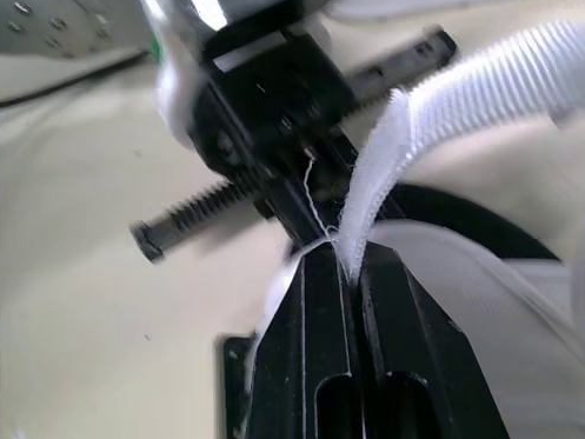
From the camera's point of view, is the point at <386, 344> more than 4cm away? Yes
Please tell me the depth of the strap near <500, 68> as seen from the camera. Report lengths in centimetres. 6.3cm
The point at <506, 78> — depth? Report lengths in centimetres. 6.2cm
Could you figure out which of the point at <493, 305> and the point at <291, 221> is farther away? The point at <291, 221>
